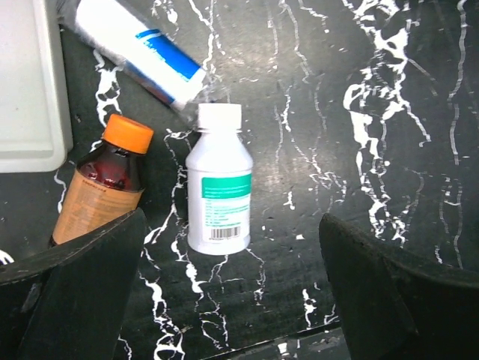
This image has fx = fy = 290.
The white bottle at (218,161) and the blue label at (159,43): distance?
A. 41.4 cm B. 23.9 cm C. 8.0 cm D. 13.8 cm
C.
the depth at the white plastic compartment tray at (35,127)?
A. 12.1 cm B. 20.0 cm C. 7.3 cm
B.
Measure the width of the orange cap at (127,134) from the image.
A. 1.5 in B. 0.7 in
B.
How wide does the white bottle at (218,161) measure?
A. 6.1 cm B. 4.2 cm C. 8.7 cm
B.
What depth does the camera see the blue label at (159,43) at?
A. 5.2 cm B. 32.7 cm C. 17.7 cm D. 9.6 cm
C.
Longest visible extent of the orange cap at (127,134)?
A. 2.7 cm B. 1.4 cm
A.
